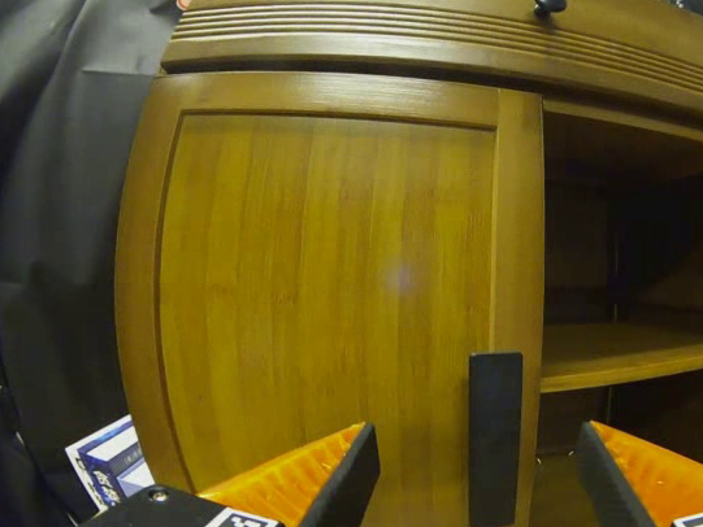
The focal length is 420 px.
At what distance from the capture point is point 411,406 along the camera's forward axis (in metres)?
0.223

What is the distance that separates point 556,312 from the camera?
53.4 centimetres

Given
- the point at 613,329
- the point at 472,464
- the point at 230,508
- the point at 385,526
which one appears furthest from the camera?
the point at 613,329

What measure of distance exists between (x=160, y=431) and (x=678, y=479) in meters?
0.267

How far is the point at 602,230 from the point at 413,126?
44.4 centimetres

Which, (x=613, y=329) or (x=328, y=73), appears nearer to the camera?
(x=328, y=73)

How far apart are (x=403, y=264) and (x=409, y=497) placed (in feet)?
0.544

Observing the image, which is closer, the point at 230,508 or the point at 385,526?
the point at 230,508

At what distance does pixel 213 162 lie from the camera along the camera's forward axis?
230 millimetres

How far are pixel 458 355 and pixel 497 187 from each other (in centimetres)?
11.1

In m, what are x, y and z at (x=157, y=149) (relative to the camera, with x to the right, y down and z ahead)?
(-0.124, -0.073, 0.229)

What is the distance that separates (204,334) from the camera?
22.8 centimetres

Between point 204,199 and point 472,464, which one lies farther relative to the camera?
point 204,199

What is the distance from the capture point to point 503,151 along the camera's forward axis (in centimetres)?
22.2

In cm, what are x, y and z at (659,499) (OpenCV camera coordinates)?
(7.4, 7.6, 7.1)

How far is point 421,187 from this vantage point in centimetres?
22.6

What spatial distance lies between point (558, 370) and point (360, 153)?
0.679 ft

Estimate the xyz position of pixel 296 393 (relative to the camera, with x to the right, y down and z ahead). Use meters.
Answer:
(-0.035, 0.083, 0.226)

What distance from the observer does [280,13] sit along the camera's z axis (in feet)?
0.766

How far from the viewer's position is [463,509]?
21.9 centimetres

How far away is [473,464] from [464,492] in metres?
0.054

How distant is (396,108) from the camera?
225 mm

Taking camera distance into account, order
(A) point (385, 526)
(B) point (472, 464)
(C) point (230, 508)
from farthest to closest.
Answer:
(A) point (385, 526)
(B) point (472, 464)
(C) point (230, 508)
